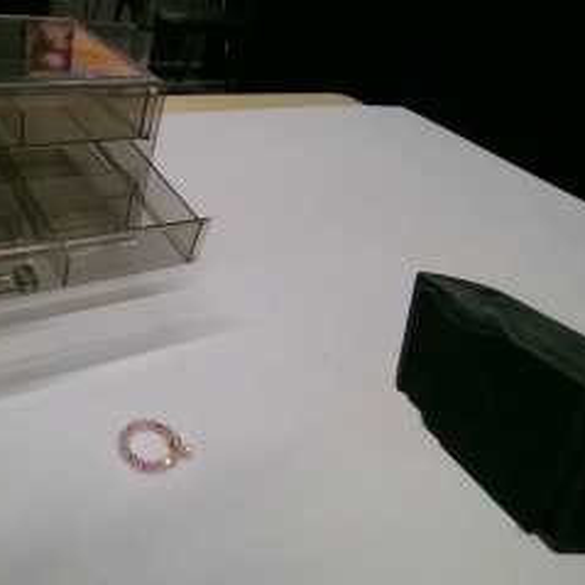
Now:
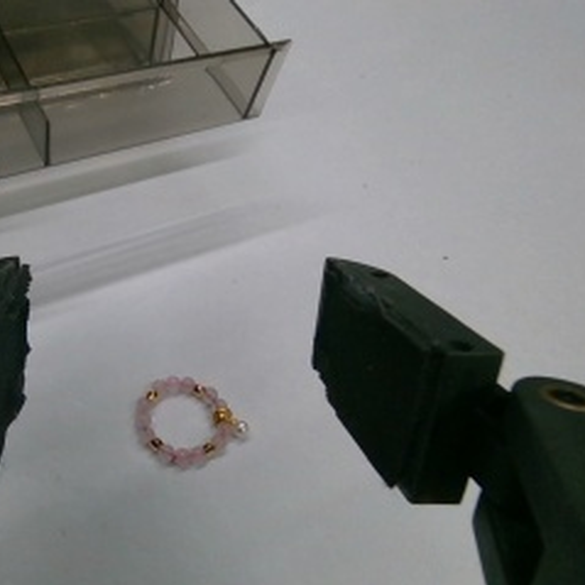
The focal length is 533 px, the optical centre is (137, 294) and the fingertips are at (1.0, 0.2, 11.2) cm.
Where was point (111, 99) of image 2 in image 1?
[100, 249]
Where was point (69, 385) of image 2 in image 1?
[76, 422]
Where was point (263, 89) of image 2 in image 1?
[197, 245]
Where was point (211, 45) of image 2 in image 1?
[166, 218]
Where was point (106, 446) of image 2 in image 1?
[99, 458]
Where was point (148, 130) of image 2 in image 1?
[126, 267]
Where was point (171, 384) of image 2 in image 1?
[142, 423]
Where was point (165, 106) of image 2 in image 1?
[135, 254]
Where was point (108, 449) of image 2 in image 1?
[100, 459]
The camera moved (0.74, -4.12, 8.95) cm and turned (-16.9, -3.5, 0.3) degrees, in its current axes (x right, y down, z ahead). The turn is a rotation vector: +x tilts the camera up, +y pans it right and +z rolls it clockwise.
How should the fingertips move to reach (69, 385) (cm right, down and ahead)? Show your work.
In image 1: (76, 422)
Lens distortion: small
Corrected for the turn = (76, 422) rotated by (16.9, 3.5, -0.3) degrees = (110, 262)
Shift in y = 262 - 385 = -123 px
Pixels from centre = 262 - 294 = -32 px
Depth = (focal length × move down - pixels from centre × move ahead) / shift = (533 × (-4.12) - (-32) × 8.95) / (-123) = (-2195.96 - (-286.4)) / (-123) = -1909.56 / (-123) = 15.5 cm
Right of the camera = (x - centre x) × depth / focal length = (69 - 137) × 15.5 / 533 = -2.0 cm
Down from the camera = (y - centre y) × depth / focal length = (385 - 294) × 15.5 / 533 = 2.6 cm
From the fingertips = (right, down, depth) - fingertips = (-2.0, 2.6, 15.5) - (1.0, 0.2, 11.2) = (-3.0, 2.4, 4.3) cm
Is that point where the fingertips would close? no
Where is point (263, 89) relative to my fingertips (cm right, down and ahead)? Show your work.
In image 1: (197, 245)
Lens distortion: small
Corrected for the turn = (197, 245) rotated by (16.9, 3.5, -0.3) degrees = (236, 75)
Shift in x = 236 - 263 = -27 px
Pixels from centre = 236 - 137 = 99 px
Depth = (focal length × move right - pixels from centre × move ahead) / shift = (533 × 0.74 - 99 × 8.95) / (-27) = (394.42 - 886.05) / (-27) = -491.63 / (-27) = 18.2 cm
Right of the camera = (x - centre x) × depth / focal length = (263 - 137) × 18.2 / 533 = 4.3 cm
Down from the camera = (y - centre y) × depth / focal length = (89 - 294) × 18.2 / 533 = -7.0 cm
From the fingertips = (right, down, depth) - fingertips = (4.3, -7.0, 18.2) - (1.0, 0.2, 11.2) = (3.3, -7.2, 7.0) cm
Is that point where the fingertips would close? no
